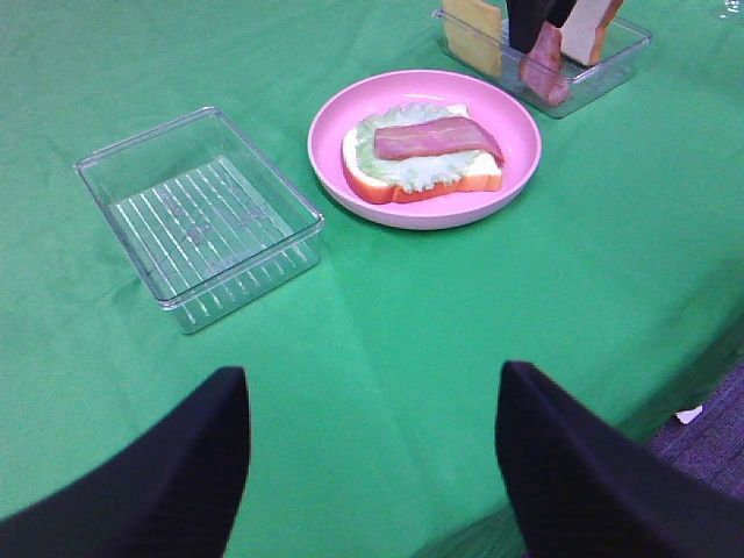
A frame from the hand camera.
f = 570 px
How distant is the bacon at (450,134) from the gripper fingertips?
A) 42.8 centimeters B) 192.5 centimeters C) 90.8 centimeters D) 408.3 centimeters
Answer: A
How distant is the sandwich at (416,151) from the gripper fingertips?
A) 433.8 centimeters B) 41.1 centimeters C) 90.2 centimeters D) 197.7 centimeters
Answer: B
